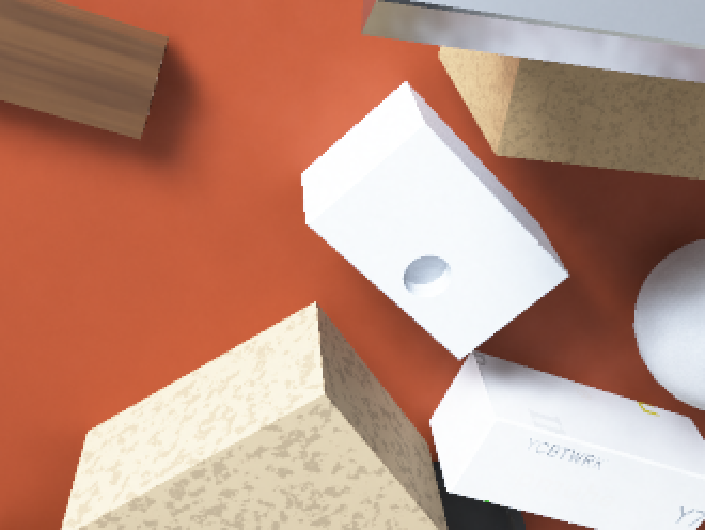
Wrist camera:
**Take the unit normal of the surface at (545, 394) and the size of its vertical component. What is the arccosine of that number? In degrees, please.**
90

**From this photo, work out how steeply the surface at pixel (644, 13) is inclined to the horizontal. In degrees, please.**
38

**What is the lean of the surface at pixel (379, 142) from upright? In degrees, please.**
0

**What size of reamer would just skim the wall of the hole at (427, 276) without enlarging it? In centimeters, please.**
1.4

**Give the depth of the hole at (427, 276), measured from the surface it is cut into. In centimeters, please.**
0.7

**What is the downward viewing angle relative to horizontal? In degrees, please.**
58

